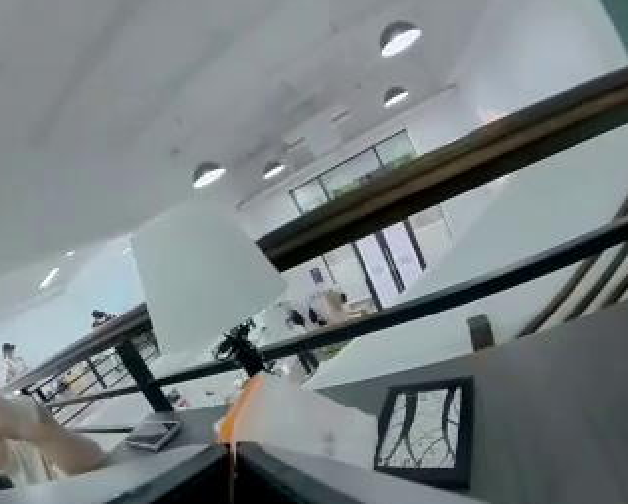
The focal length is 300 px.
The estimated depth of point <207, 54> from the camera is 3230 mm.
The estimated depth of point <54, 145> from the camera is 2785 mm.
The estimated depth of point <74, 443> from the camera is 461 mm.
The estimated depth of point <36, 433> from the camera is 397 mm.
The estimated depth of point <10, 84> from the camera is 1768 mm.
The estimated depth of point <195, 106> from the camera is 3940 mm.
